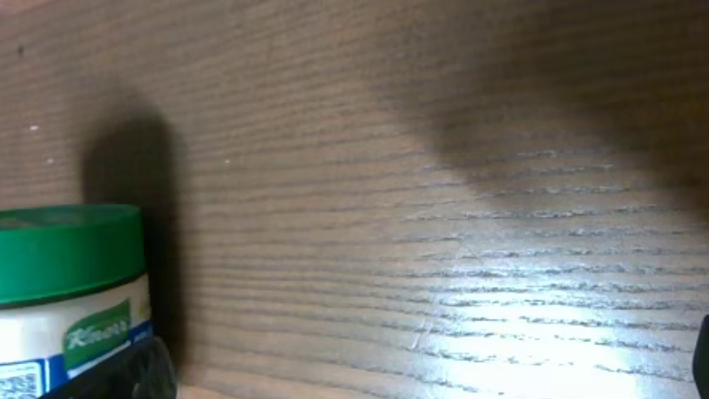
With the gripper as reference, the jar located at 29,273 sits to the left.
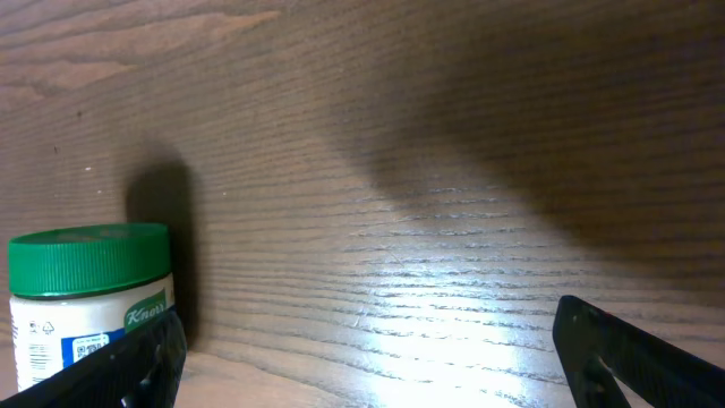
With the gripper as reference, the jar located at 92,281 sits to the left.
